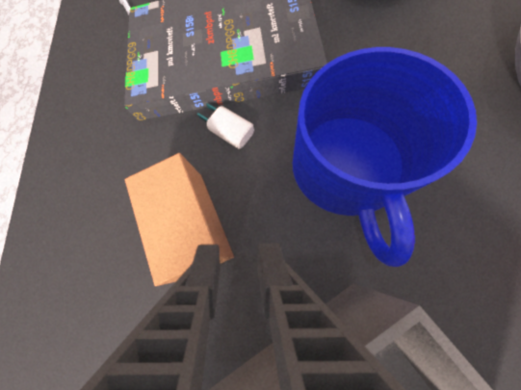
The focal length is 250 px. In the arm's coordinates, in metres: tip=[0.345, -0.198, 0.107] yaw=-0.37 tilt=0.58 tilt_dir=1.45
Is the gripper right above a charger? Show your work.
Charger: at (228, 126)
Going straight down, the gripper lands at: (254, 257)
Gap right in the image ≈ -0.017 m
Gap up in the image ≈ 0.109 m
Image right, in the arm's axes = (cos(yaw), sin(yaw)) = (cos(-0.37), sin(-0.37)) = (0.932, -0.362)
Image up, in the arm's axes = (-sin(yaw), cos(yaw)) = (0.362, 0.932)
Move = gap right · image right + gap up · image up = -0.017 · (0.932, -0.362) + 0.109 · (0.362, 0.932) = (0.024, 0.108) m
Goal = tip + move = (0.345, -0.198) + (0.024, 0.108) = (0.369, -0.090) m
Distance to move = √(0.024² + 0.108²) = 0.111 m
Lined up (within 0.02 m)? 0.111 ≥ 0.02, so no
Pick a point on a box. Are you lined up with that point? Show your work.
Box: at (174, 217)
Going straight down, the gripper lands at: (254, 257)
Gap right in the image ≈ -0.046 m
Gap up in the image ≈ 0.025 m
Image right, in the arm's axes = (cos(yaw), sin(yaw)) = (cos(-0.37), sin(-0.37)) = (0.932, -0.362)
Image up, in the arm's axes = (-sin(yaw), cos(yaw)) = (0.362, 0.932)
Move = gap right · image right + gap up · image up = -0.046 · (0.932, -0.362) + 0.025 · (0.362, 0.932) = (-0.034, 0.040) m
Goal = tip + move = (0.345, -0.198) + (-0.034, 0.040) = (0.311, -0.158) m
Distance to move = √((-0.034)² + 0.040²) = 0.052 m
Lined up (within 0.02 m)? 0.052 ≥ 0.02, so no
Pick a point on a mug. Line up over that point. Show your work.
Mug: at (380, 138)
Going straight down, the gripper lands at: (254, 257)
Gap right in the image ≈ 0.107 m
Gap up in the image ≈ 0.092 m
Image right, in the arm's axes = (cos(yaw), sin(yaw)) = (cos(-0.37), sin(-0.37)) = (0.932, -0.362)
Image up, in the arm's axes = (-sin(yaw), cos(yaw)) = (0.362, 0.932)
Move = gap right · image right + gap up · image up = 0.107 · (0.932, -0.362) + 0.092 · (0.362, 0.932) = (0.133, 0.047) m
Goal = tip + move = (0.345, -0.198) + (0.133, 0.047) = (0.478, -0.151) m
Distance to move = √(0.133² + 0.047²) = 0.141 m
Lined up before moving (within 0.02 m)? 0.141 ≥ 0.02, so no
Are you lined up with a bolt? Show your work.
Bolt: at (124, 2)
Going straight down, the gripper lands at: (254, 257)
Gap right in the image ≈ -0.147 m
Gap up in the image ≈ 0.299 m
Image right, in the arm's axes = (cos(yaw), sin(yaw)) = (cos(-0.37), sin(-0.37)) = (0.932, -0.362)
Image up, in the arm's axes = (-sin(yaw), cos(yaw)) = (0.362, 0.932)
Move = gap right · image right + gap up · image up = -0.147 · (0.932, -0.362) + 0.299 · (0.362, 0.932) = (-0.029, 0.332) m
Goal = tip + move = (0.345, -0.198) + (-0.029, 0.332) = (0.316, 0.134) m
Distance to move = √((-0.029)² + 0.332²) = 0.333 m
Lined up (within 0.02 m)? 0.333 ≥ 0.02, so no
